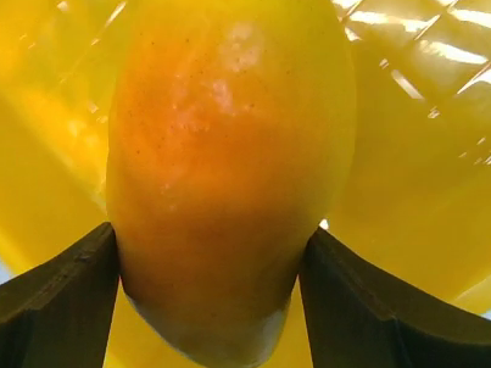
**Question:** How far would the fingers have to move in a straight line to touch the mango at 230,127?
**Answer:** 0.053 metres away.

